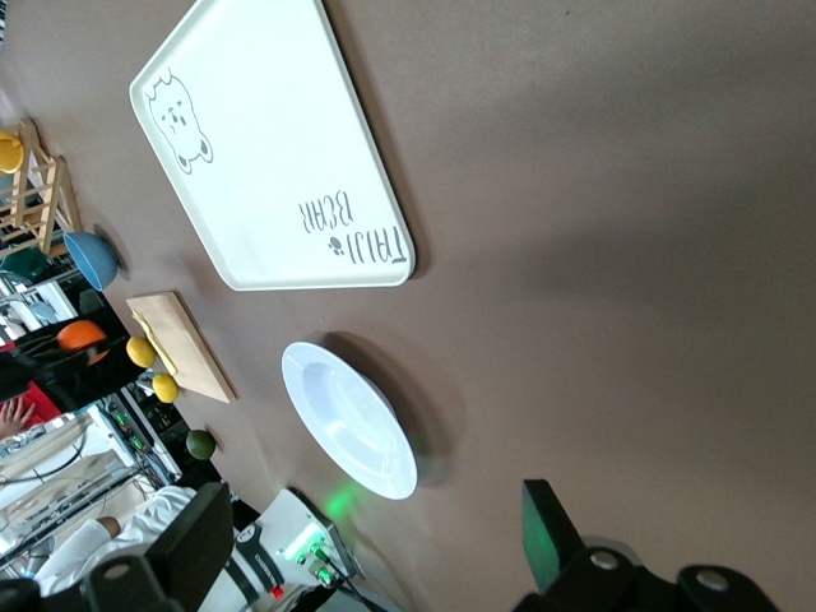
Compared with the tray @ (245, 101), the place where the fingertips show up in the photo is lower.
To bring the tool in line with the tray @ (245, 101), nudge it left.
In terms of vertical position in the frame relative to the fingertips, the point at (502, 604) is further down.
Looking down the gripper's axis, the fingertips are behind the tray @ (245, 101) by 0.304 meters.
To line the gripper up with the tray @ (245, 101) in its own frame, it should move 0.135 meters left and 0.212 meters up.
